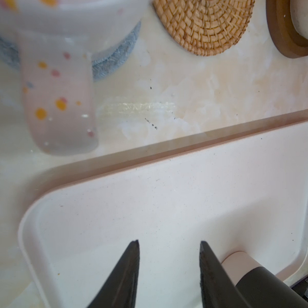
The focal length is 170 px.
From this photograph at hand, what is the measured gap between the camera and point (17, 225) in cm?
14.3

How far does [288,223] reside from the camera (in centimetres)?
27.3

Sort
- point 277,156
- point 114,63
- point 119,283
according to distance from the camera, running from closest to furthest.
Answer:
point 119,283 < point 114,63 < point 277,156

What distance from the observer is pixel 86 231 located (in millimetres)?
159

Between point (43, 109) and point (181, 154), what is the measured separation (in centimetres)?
13.3

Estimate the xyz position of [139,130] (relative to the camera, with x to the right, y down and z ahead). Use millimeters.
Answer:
(-12, -20, 155)

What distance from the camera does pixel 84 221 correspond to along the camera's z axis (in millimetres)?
156

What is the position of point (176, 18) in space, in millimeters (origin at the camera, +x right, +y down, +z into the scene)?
(19, -102, 135)

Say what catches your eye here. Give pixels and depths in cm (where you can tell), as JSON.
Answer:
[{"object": "grey-blue coaster", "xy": [112, 56], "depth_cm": 12.8}, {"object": "pale tray", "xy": [166, 186], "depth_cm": 17.5}, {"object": "white mug", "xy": [54, 16]}, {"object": "dark brown coaster", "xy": [283, 40], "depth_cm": 17.0}]

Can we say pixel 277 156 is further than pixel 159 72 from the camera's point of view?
Yes

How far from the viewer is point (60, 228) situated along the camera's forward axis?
0.496 feet

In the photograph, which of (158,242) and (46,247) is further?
(158,242)

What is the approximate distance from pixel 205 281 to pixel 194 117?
129mm

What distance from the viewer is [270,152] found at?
21.5 cm

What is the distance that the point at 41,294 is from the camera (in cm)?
14.8

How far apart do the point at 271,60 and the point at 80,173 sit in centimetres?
22.7

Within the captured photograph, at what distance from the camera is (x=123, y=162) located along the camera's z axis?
0.157m

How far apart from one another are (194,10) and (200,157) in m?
0.124
